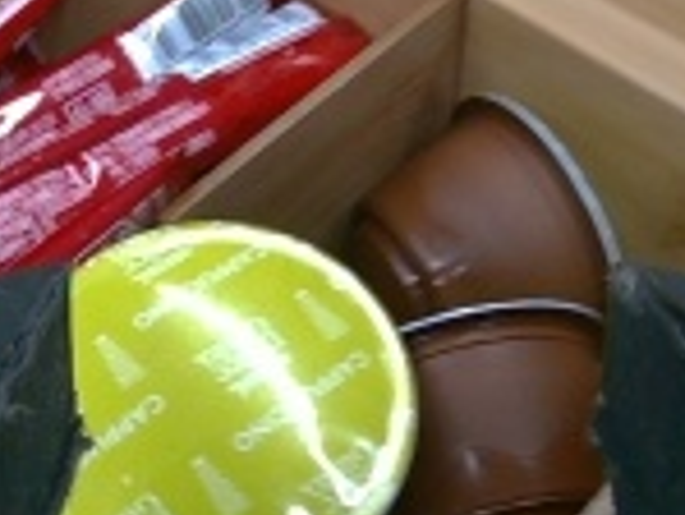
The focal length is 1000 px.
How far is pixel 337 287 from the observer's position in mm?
139

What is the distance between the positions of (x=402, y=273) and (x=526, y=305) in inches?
0.96

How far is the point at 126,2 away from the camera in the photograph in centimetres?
20.6

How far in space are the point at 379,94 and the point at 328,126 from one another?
0.040 feet

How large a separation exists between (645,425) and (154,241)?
3.04 inches

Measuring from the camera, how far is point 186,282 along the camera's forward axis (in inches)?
5.39

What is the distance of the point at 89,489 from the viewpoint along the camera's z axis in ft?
0.40

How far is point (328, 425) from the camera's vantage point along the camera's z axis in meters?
0.13

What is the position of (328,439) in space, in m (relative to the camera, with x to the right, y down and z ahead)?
(-0.002, 0.023, 0.126)

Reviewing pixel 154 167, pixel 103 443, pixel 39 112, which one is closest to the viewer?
pixel 103 443

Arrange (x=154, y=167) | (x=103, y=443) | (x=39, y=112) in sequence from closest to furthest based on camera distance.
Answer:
(x=103, y=443), (x=154, y=167), (x=39, y=112)

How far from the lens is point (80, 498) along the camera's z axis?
12.0 cm

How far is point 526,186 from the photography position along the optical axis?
16.5 centimetres

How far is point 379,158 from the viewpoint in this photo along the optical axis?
179 millimetres

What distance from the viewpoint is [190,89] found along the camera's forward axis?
16.9 centimetres

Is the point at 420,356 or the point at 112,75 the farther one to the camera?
the point at 112,75

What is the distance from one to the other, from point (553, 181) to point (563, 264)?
0.044 feet

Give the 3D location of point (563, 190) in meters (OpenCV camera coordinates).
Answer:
(0.035, -0.011, 0.163)

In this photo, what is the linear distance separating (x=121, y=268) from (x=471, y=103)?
0.07 m

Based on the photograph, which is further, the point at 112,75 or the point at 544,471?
the point at 112,75

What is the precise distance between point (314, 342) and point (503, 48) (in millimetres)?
67

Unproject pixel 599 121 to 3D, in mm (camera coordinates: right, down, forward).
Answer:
(41, -22, 165)
